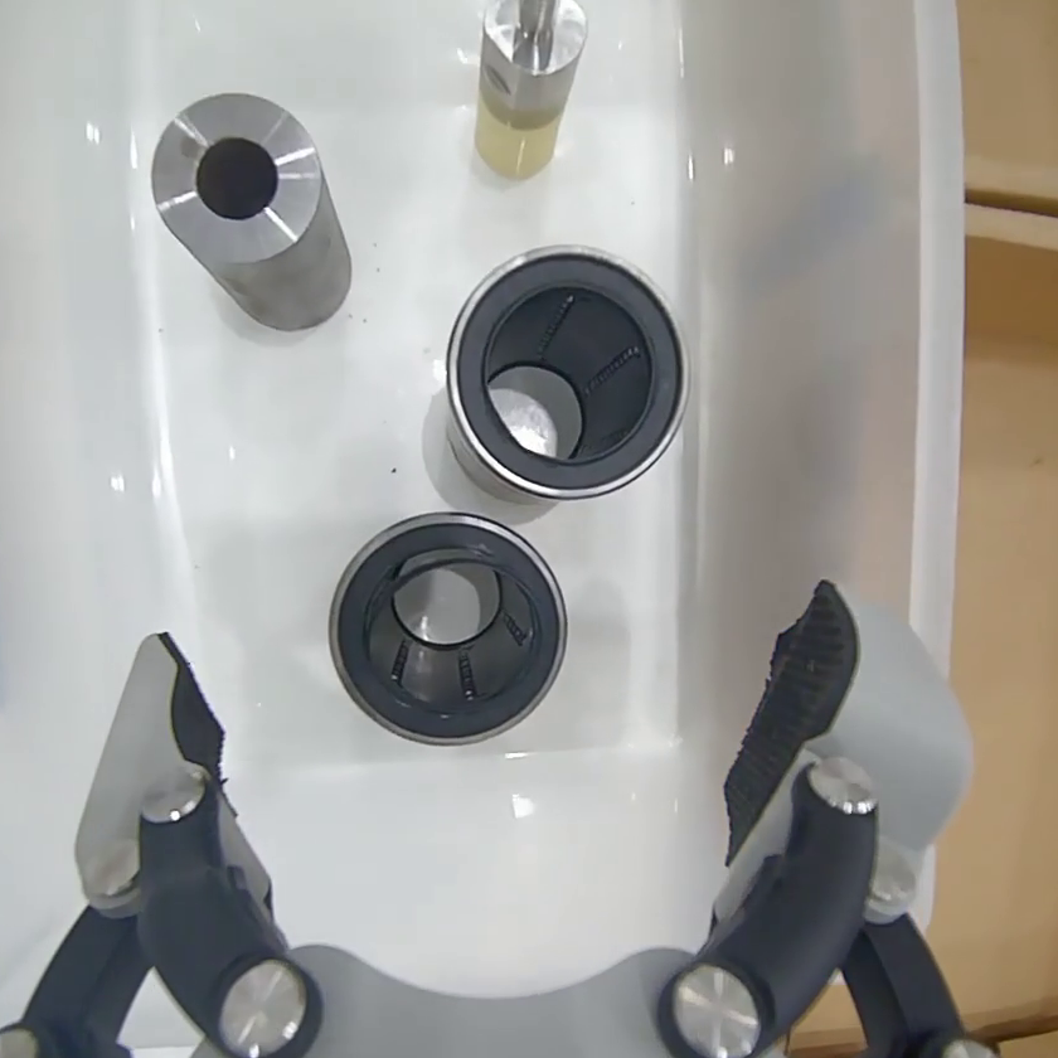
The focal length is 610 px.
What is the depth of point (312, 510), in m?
0.193
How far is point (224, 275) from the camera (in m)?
0.142
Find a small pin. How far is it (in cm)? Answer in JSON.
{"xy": [527, 71], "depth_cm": 14.0}
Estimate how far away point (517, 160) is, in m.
0.176
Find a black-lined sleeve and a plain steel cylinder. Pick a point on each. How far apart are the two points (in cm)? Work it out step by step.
Black-lined sleeve: pixel (449, 719), depth ≈ 13.9 cm
Plain steel cylinder: pixel (271, 248), depth ≈ 13.6 cm
Gap across the image ≈ 11.6 cm
Depth gap = 13.9 - 13.6 = 0.3 cm
Straight-line distance = √(gap across the image² + depth gap²) = √(11.6² + 0.3²) = 11.6 cm
